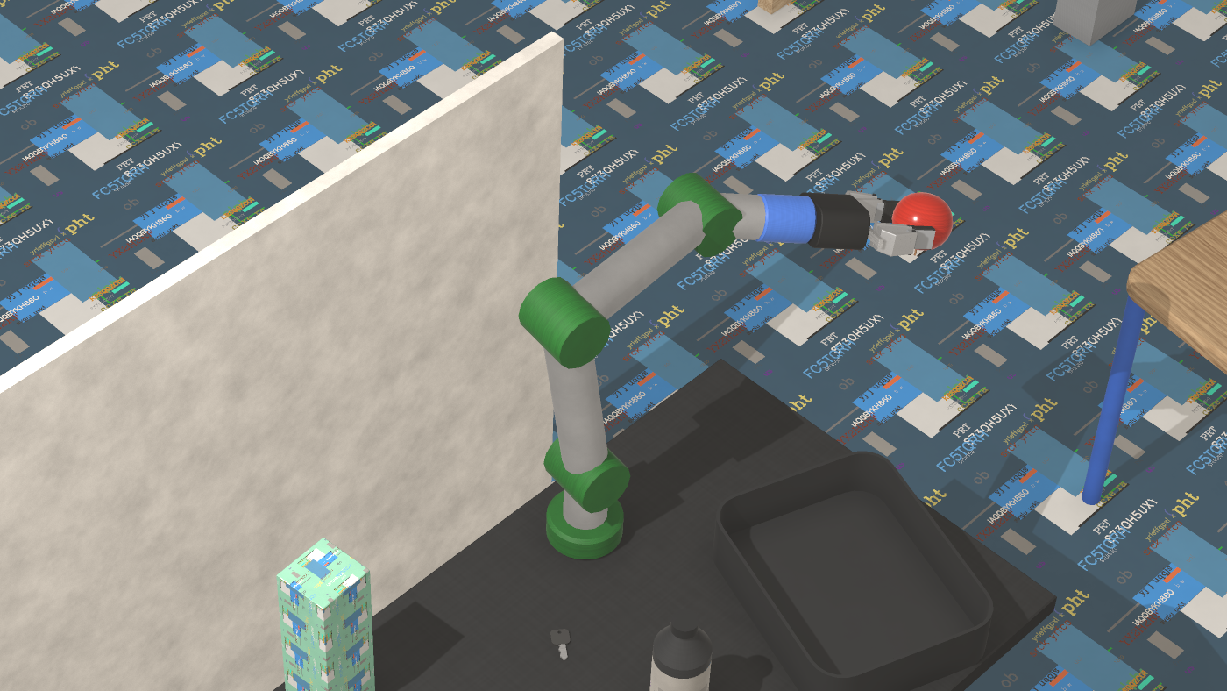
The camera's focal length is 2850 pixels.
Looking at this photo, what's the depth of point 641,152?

About 15.7 ft from the camera.

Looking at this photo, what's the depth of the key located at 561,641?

About 10.4 ft from the camera.

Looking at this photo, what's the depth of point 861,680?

About 10.2 ft from the camera.

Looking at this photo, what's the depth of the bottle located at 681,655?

About 9.9 ft from the camera.

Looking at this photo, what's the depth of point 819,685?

About 10.2 ft from the camera.

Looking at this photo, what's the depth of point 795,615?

About 10.6 ft from the camera.

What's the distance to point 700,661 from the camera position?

I'd say 10.0 ft.

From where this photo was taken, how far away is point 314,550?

Depth: 9.8 ft.

